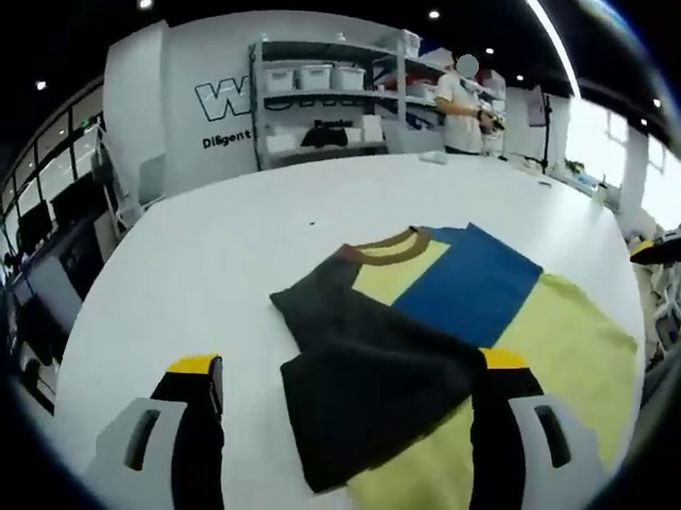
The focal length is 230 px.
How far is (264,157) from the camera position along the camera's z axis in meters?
1.682

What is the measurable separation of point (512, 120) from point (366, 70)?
130.53 inches

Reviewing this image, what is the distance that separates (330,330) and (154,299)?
0.245m

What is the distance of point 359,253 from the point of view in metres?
0.282

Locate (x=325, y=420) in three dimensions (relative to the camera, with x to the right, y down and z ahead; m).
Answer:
(-0.013, 0.107, 0.118)

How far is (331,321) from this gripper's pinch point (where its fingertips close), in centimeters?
7.0

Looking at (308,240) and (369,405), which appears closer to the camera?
(369,405)

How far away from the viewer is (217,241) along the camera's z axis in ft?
1.109

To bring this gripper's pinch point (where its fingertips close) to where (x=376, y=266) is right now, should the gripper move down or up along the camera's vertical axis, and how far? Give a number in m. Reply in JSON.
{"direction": "up", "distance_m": 0.038}

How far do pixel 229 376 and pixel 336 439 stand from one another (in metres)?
0.100

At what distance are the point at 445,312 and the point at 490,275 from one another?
0.321 feet

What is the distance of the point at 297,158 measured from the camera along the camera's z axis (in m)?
2.077

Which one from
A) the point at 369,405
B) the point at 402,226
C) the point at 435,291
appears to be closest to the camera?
the point at 369,405

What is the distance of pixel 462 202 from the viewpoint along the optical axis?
1.540 ft

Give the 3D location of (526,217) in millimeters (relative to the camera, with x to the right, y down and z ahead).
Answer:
(437, -92, 412)

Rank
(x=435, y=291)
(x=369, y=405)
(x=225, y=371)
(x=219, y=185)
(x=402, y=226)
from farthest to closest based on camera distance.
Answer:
1. (x=219, y=185)
2. (x=402, y=226)
3. (x=435, y=291)
4. (x=225, y=371)
5. (x=369, y=405)

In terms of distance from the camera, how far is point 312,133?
189.9 centimetres

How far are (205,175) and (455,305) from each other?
8.222ft

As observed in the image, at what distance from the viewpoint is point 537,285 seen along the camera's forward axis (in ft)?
0.715

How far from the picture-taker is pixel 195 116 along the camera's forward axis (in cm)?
158.8

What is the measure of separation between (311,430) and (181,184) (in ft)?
8.376

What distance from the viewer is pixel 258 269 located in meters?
0.272

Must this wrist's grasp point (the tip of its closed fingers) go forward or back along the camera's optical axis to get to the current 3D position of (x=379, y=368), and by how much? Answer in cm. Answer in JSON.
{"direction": "forward", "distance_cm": 2.6}

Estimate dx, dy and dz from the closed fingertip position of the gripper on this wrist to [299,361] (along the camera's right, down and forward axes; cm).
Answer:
(-3.3, 3.1, 3.2)

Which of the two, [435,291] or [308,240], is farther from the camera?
[308,240]

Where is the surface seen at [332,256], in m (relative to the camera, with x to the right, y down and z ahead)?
(-0.016, 0.002, 0.278)

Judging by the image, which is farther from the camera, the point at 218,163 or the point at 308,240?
the point at 218,163
